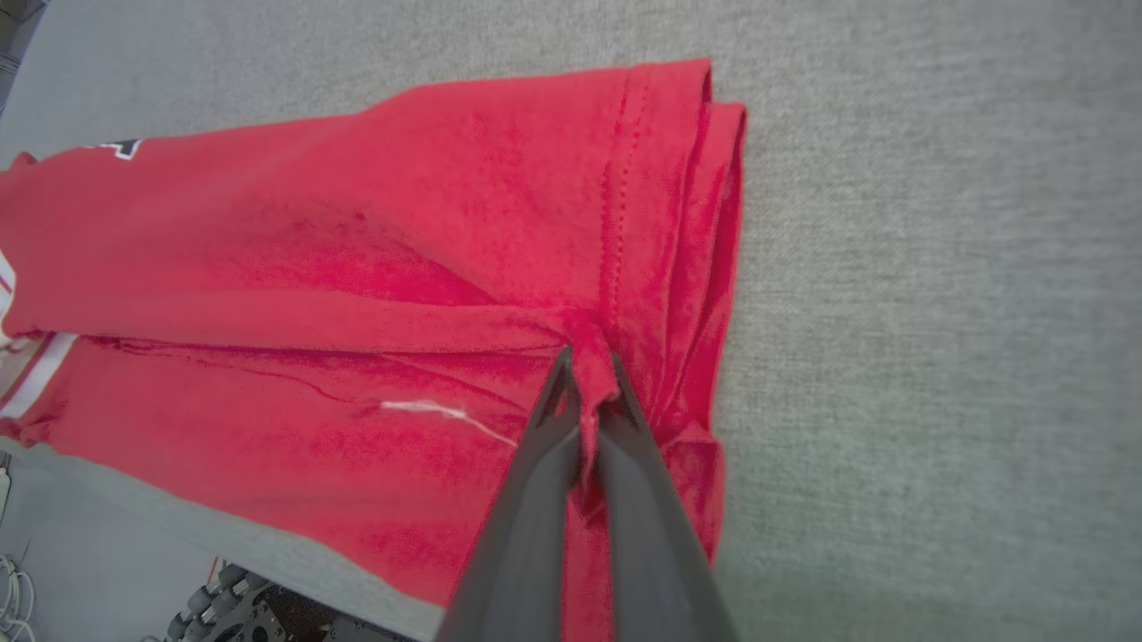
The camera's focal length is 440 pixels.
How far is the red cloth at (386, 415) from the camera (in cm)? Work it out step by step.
True size ≈ 14.0 cm
Opposite edges: (358, 114), (403, 591)
Apparent size = √((403 − 358)² + (591 − 114)²) = 479 px
Distance from the camera = focal length × true size / apparent size = 440 × 14.0 / 479 = 12.9 cm
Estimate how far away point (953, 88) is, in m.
0.087
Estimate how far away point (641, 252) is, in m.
0.097
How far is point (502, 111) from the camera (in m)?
0.109
